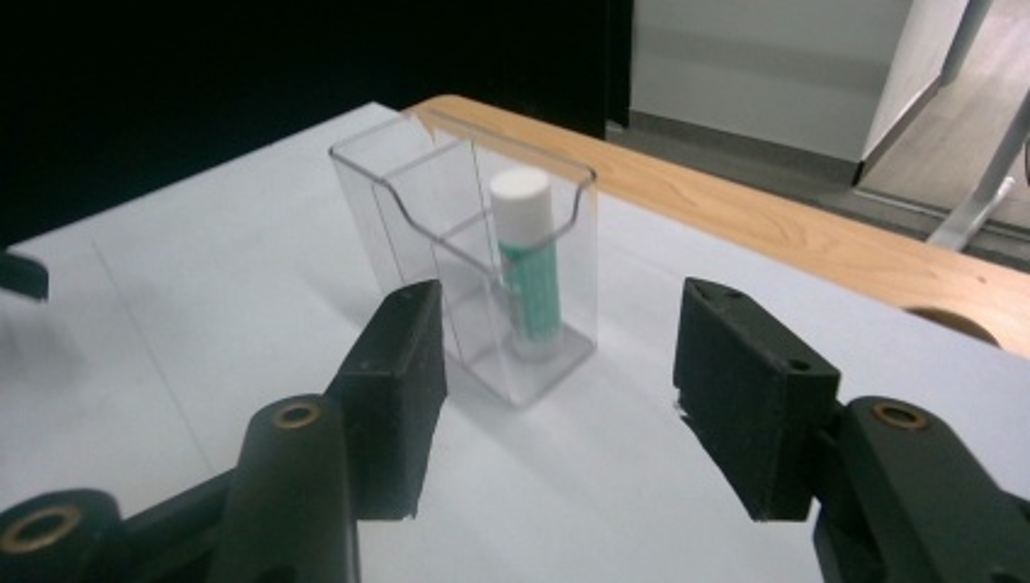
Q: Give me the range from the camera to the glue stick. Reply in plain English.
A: The depth is 22.2 cm.
